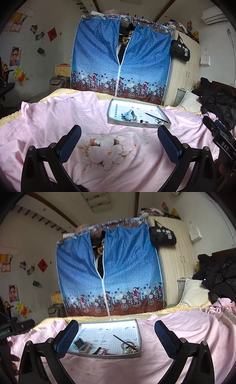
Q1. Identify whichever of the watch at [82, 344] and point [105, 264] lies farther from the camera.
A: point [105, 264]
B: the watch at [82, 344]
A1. A

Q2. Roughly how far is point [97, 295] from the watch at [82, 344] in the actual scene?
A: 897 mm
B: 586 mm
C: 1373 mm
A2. A

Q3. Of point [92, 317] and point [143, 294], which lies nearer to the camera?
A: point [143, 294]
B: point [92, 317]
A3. B

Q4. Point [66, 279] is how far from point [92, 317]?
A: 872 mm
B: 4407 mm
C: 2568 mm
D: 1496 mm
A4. A

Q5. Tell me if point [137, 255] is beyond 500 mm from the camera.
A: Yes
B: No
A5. A

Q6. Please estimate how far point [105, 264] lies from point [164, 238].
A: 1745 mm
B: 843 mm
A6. B

